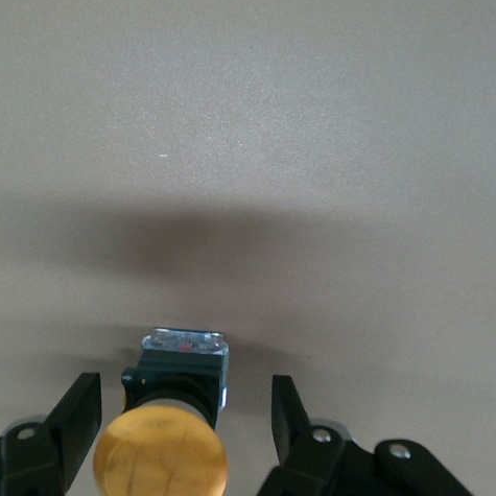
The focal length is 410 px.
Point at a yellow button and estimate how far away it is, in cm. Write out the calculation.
Pixel: (160, 465)
Edge pixels: (95, 450), (223, 450)
Size in pixels = 223 - 95 = 128 px
Actual size: about 3.6 cm
Depth = focal length * actual size / size in pixels = 410 * 3.6 / 128 = 11.5 cm
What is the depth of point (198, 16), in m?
0.168
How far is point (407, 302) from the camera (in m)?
0.185
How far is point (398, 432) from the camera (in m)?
0.194
